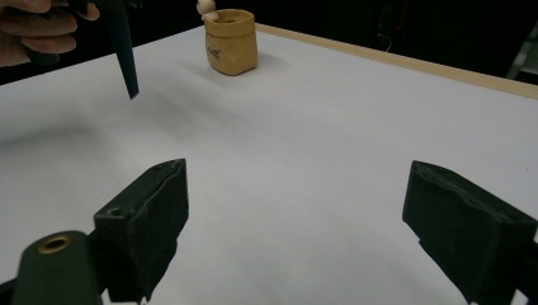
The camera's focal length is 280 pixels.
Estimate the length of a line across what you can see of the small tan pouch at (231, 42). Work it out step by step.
Physical span ~ 7.5 cm
Edge pixels: (205, 44), (255, 41)
Apparent span = sqrt((255 - 205)**2 + (44 - 41)**2) = 50 px
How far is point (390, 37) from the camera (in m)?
1.582
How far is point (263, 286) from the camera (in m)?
0.177
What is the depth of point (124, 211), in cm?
6.3
